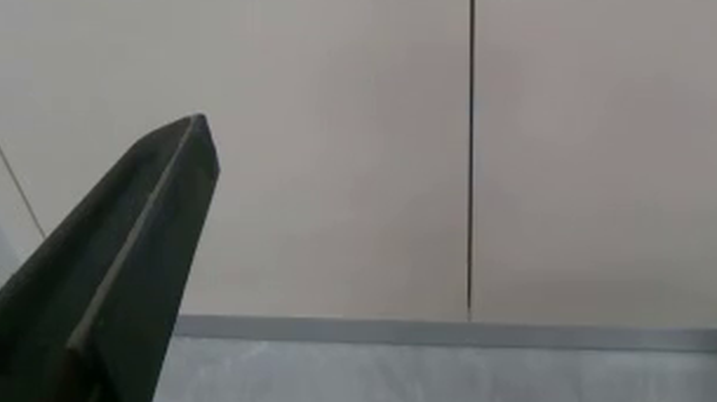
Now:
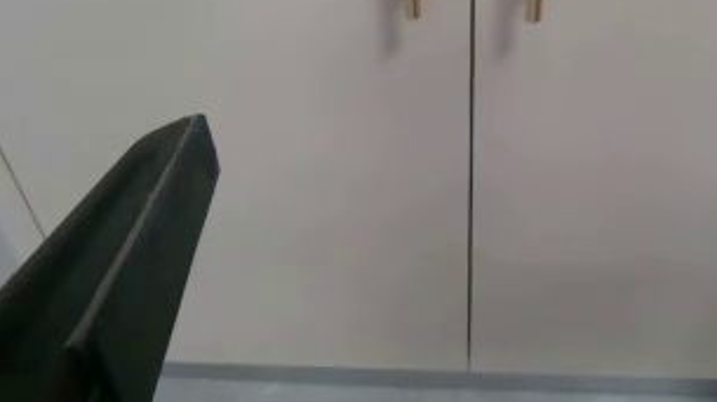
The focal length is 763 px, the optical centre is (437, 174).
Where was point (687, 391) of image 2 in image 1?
[701, 348]
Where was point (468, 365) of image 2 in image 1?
[469, 316]
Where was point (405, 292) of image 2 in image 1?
[400, 231]
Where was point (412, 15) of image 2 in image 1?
out of view
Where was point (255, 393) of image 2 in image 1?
[241, 352]
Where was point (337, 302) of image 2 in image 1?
[327, 242]
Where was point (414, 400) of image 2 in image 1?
[411, 359]
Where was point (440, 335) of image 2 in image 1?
[439, 281]
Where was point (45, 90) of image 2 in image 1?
out of view
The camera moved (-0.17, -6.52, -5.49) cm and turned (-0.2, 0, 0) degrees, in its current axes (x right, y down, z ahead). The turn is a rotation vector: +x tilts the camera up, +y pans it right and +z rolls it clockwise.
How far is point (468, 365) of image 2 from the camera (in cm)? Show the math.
In image 1: (469, 316)
Lens distortion: small
Without the rotation = (469, 316) rotated by (0.2, 0, 0) degrees = (469, 313)
Disparity in y = 313 - 365 = -52 px
Pixels from centre = 313 - 174 = 139 px
Depth = (focal length · move down - pixels from centre · move ahead) / disparity = (763 · (-6.52) - 139 · (-5.49)) / (-52) = (-4974.76 - (-763.11)) / (-52) = -4211.65 / (-52) = 81.0 cm
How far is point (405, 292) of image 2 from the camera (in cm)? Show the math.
In image 1: (400, 231)
Lens distortion: small
Without the rotation = (400, 231) rotated by (0.2, 0, 0) degrees = (400, 228)
Disparity in y = 228 - 292 = -64 px
Pixels from centre = 228 - 174 = 54 px
Depth = (focal length · move down - pixels from centre · move ahead) / disparity = (763 · (-6.52) - 54 · (-5.49)) / (-64) = (-4974.76 - (-296.46)) / (-64) = -4678.3 / (-64) = 73.1 cm
